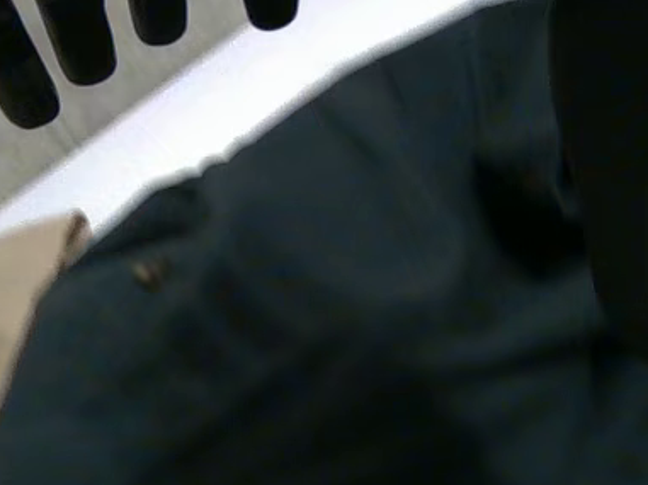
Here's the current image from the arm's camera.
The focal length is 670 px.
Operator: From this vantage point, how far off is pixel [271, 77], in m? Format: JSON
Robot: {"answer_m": 0.658}
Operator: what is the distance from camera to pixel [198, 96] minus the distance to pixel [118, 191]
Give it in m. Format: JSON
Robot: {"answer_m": 0.096}
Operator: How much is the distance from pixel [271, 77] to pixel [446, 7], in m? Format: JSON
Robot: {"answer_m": 0.184}
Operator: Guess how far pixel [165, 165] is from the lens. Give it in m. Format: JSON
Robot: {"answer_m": 0.586}
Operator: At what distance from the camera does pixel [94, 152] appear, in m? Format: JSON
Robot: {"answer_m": 0.660}
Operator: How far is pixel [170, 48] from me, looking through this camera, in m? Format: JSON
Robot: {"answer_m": 0.722}
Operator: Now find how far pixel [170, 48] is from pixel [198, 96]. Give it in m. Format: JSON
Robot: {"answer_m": 0.088}
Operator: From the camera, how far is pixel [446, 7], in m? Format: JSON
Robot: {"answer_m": 0.666}
